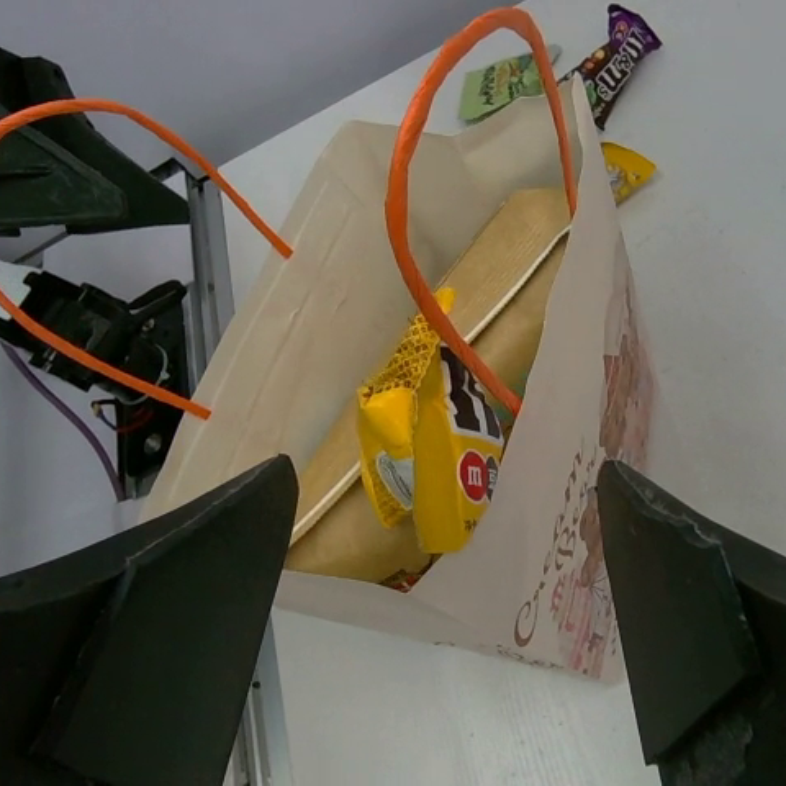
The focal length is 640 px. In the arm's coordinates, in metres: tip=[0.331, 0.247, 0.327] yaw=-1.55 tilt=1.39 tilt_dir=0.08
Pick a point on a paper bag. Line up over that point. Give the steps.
Paper bag: at (326, 311)
Going straight down, the gripper lands at: (461, 489)
Offset right in the image ≈ -0.084 m
Offset up in the image ≈ 0.111 m
Image right, in the arm's axes = (cos(yaw), sin(yaw)) = (cos(-1.55), sin(-1.55)) = (0.021, -1.000)
Image up, in the arm's axes = (-sin(yaw), cos(yaw)) = (1.000, 0.021)
Move = offset right · image right + offset up · image up = -0.084 · (0.021, -1.000) + 0.111 · (1.000, 0.021) = (0.109, 0.086) m
New position = tip + move = (0.331, 0.247) + (0.109, 0.086) = (0.440, 0.333) m
Distance to move = √(0.109² + 0.086²) = 0.139 m
Lined up before moving (within 0.02 m)? 0.139 ≥ 0.02, so no
